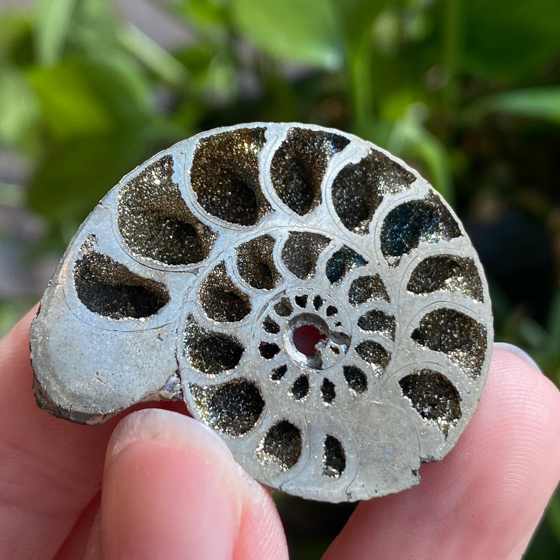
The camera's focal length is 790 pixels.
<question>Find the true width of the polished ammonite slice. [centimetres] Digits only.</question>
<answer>3.1</answer>
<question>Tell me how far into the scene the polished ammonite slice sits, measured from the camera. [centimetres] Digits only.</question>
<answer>7.0</answer>
